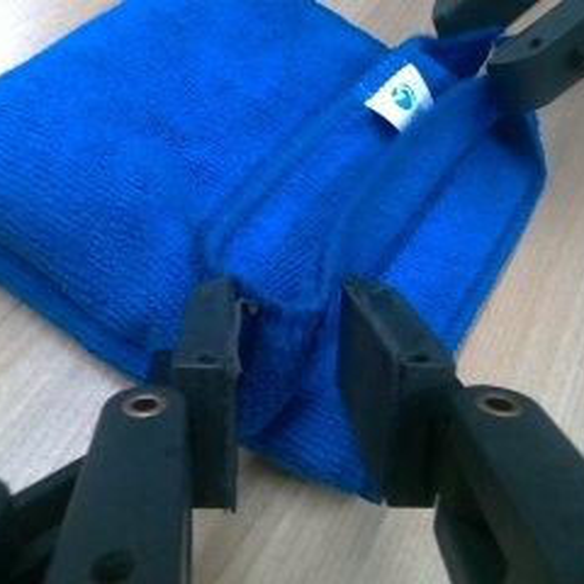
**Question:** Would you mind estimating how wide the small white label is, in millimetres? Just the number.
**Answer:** 12

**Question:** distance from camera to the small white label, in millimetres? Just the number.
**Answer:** 148

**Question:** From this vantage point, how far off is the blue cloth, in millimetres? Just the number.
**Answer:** 135

